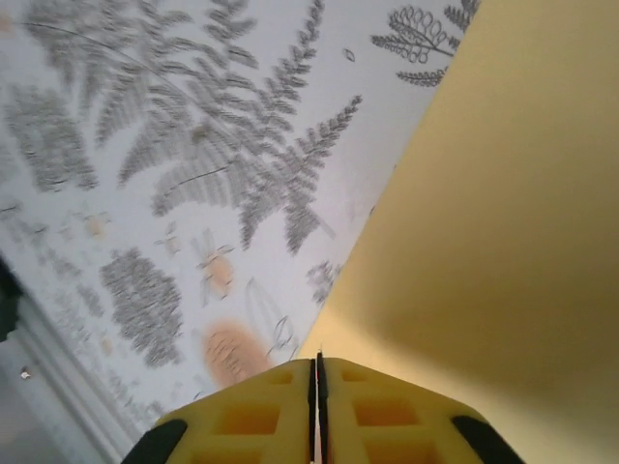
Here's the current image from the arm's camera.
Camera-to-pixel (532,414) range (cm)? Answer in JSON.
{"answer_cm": 9.2}
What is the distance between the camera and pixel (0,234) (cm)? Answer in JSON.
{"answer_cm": 24.0}
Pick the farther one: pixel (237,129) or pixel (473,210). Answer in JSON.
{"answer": "pixel (237,129)"}
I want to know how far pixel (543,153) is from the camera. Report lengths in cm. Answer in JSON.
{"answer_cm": 7.5}
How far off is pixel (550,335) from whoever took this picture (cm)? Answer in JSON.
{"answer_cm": 8.5}
